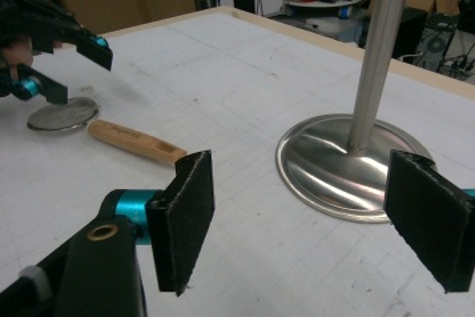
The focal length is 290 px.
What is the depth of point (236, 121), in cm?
32.4
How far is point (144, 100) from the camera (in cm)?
36.3
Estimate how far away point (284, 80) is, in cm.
39.8
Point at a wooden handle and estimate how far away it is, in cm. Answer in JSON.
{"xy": [121, 136], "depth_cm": 27.5}
